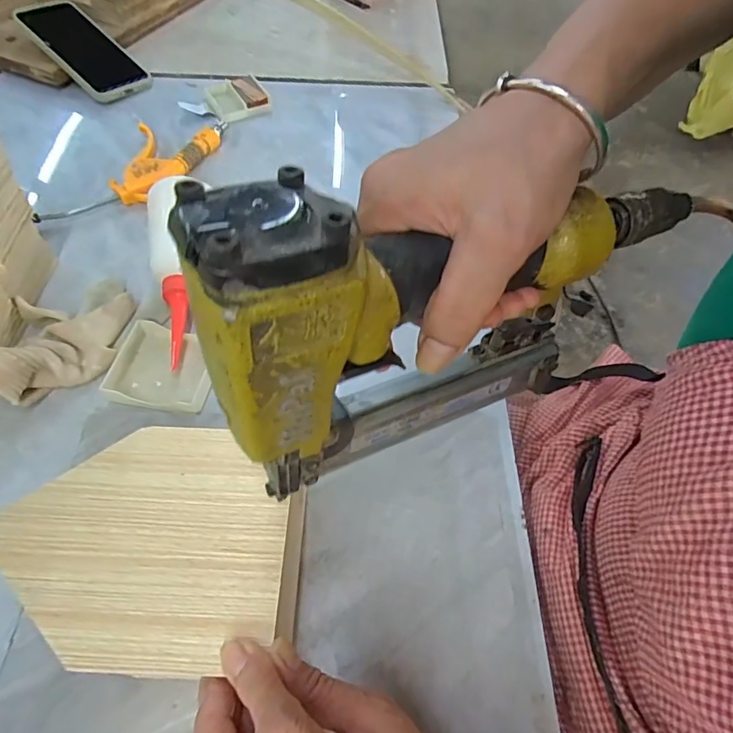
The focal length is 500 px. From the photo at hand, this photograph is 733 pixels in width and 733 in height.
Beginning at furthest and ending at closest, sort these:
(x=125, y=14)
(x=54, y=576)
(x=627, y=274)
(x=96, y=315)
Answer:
(x=627, y=274) → (x=125, y=14) → (x=96, y=315) → (x=54, y=576)

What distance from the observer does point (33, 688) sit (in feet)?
0.930

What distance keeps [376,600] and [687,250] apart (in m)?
1.588

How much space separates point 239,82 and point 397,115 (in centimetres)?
20.2

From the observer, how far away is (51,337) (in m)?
0.397

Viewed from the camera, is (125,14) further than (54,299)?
Yes

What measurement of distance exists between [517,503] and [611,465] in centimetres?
6.9

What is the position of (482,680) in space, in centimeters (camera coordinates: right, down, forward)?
(6.7, 18.3, 29.1)

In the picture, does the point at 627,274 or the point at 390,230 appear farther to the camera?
the point at 627,274

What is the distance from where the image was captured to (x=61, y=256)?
475 mm

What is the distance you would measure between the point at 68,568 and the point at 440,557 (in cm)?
21.1

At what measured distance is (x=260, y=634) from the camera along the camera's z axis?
0.227 meters

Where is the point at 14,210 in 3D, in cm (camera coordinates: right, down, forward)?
(-28.1, -12.5, 40.1)

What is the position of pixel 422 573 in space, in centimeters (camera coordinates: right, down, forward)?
(3.6, 13.3, 32.1)

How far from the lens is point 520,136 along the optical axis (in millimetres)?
169

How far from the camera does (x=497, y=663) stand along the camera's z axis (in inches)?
11.69

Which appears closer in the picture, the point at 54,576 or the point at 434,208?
the point at 434,208

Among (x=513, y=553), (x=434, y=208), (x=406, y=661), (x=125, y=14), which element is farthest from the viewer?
(x=125, y=14)

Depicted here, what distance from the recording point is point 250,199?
143 millimetres

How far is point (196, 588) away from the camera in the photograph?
237 millimetres

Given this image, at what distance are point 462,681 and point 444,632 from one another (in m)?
0.027

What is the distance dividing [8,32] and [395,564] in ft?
2.749

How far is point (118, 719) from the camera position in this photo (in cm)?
27.5
